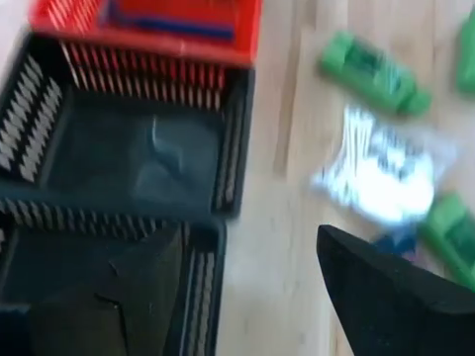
<question>Align with the packet at column 381, row 169: left or right?</question>
<answer>Right</answer>
<question>Relative to the gripper, how far over to the left or right is the black basket at column 135, row 148? [centimetres]</question>
<answer>7.7cm to the left</answer>
<question>How far must the end effector move forward until its tips are level with the black basket at column 135, row 148? [centimetres]</question>
<answer>14.3cm</answer>
<question>Give me the depth of the packet at column 381, row 169. [centimetres]</question>
<answer>23.4cm</answer>
